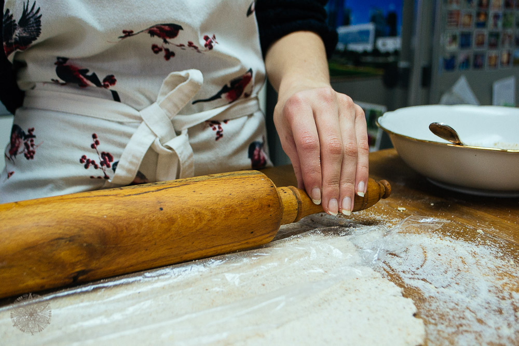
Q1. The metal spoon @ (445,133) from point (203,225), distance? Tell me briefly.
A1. ~38 cm

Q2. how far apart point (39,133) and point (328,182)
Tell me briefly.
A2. Just about 43 cm.

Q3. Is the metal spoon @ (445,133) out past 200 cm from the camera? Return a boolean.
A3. false

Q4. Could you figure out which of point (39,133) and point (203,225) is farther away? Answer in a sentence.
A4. I think point (39,133).

